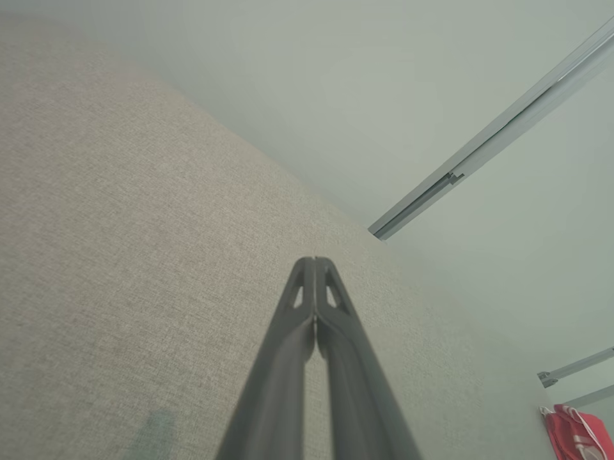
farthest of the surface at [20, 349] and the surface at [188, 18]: the surface at [188, 18]
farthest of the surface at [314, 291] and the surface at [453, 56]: the surface at [453, 56]
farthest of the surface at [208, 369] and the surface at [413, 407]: the surface at [413, 407]
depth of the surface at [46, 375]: 151 mm
